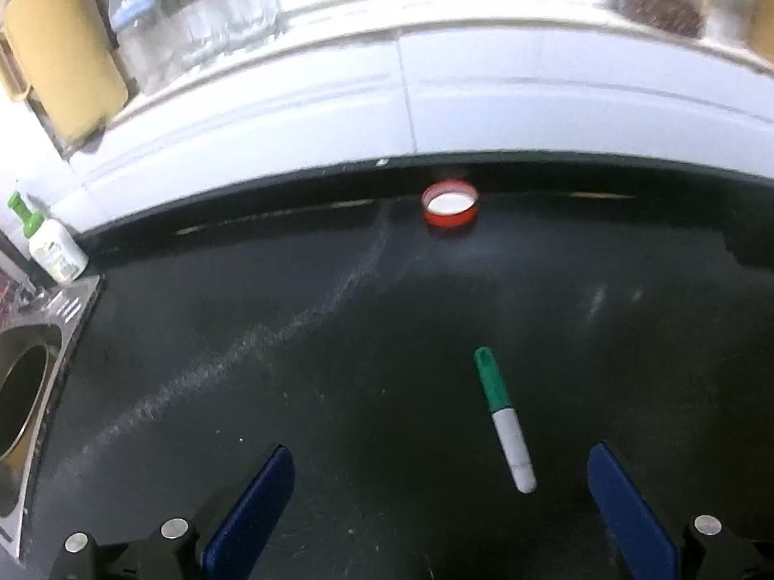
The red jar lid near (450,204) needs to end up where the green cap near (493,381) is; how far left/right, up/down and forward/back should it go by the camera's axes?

Right: 1.0 in / down: 5.9 in / back: 3.3 in

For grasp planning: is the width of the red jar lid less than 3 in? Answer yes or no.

Yes

